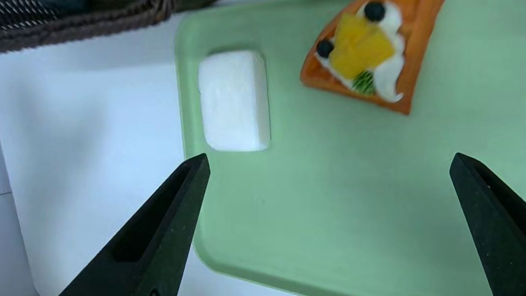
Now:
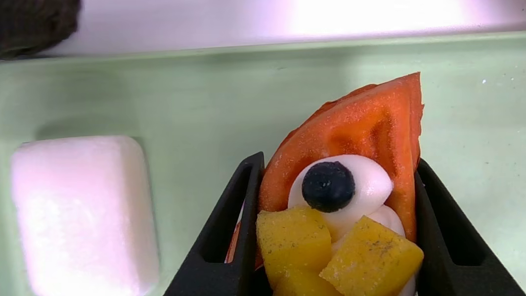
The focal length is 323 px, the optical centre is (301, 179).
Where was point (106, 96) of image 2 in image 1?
[246, 29]
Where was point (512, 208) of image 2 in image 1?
[516, 102]
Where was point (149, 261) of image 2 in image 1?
[265, 130]
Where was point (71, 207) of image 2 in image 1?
[227, 91]
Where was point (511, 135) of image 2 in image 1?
[522, 44]
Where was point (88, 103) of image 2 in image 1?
[236, 33]
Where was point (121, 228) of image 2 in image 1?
[252, 105]
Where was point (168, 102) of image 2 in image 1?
[282, 31]
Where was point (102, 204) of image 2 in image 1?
[242, 90]
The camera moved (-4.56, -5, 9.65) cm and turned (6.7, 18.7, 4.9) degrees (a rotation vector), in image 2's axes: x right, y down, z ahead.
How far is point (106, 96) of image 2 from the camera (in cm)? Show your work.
Match in image 1: (246, 29)
Lens distortion: small
Corrected for the turn = (246, 29) rotated by (-6.7, -18.7, -4.9) degrees = (120, 68)
Parallax in y = 68 - 96 = -28 px
Pixels from centre = 68 - 179 = -111 px
Depth = (focal length * move down - pixels from centre * move ahead) / parallax = (323 * (-5) - (-111) * 9.65) / (-28) = (-1615 - (-1071.15)) / (-28) = -543.85 / (-28) = 19.4 cm
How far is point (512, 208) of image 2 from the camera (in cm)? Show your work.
Match in image 1: (516, 102)
Lens distortion: small
Corrected for the turn = (516, 102) rotated by (-6.7, -18.7, -4.9) degrees = (380, 138)
Parallax in x = 380 - 512 = -132 px
Pixels from centre = 380 - 301 = 79 px
Depth = (focal length * move right - pixels from centre * move ahead) / parallax = (323 * (-4.56) - 79 * 9.65) / (-132) = (-1472.88 - 762.35) / (-132) = -2235.23 / (-132) = 16.9 cm
